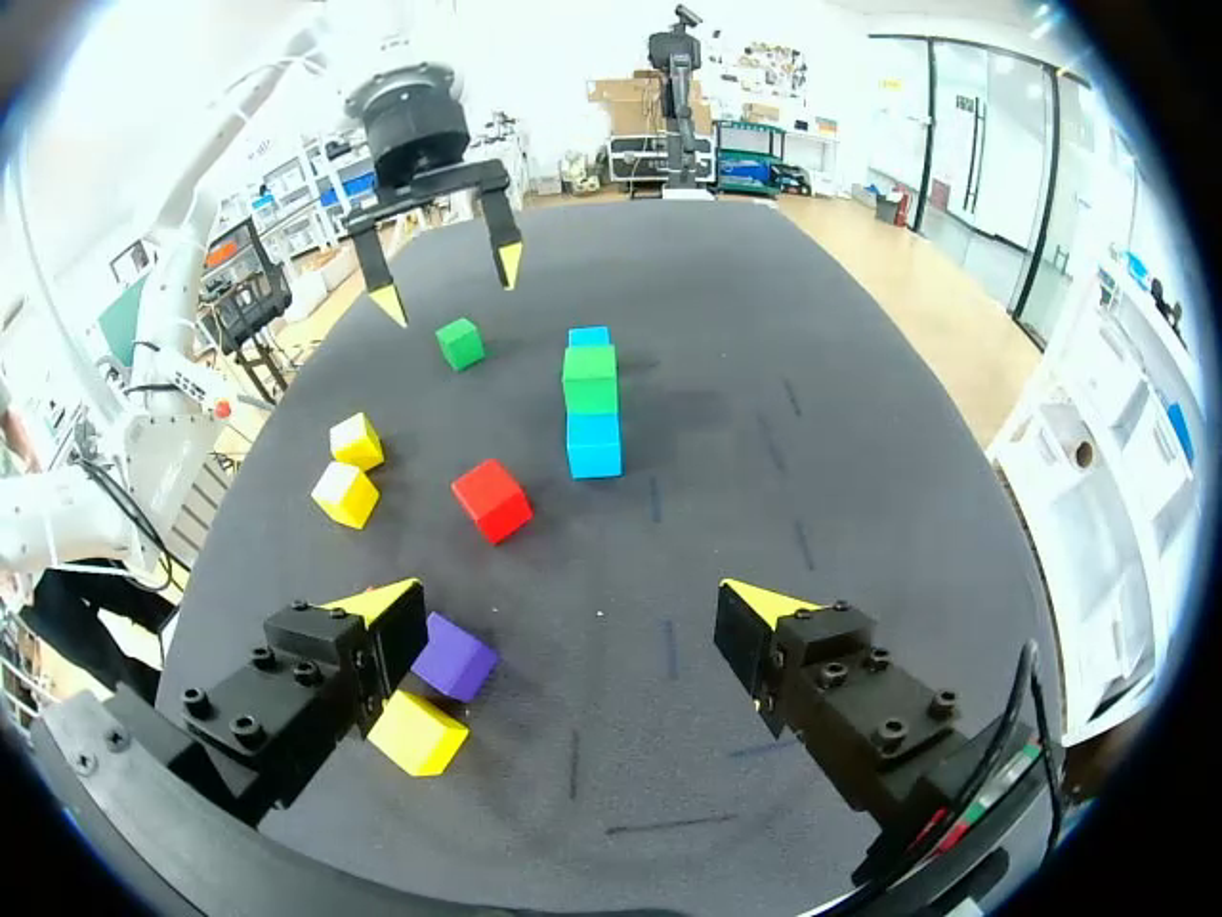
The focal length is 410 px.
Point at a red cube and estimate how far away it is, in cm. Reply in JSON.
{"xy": [489, 495], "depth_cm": 21.0}
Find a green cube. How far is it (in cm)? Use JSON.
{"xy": [592, 386], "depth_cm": 22.2}
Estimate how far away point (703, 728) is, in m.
0.144
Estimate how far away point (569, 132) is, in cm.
297.3
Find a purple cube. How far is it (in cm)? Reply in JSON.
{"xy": [455, 663], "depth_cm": 15.0}
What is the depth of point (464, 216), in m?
2.537
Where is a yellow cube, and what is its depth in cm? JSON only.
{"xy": [346, 495], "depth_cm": 22.0}
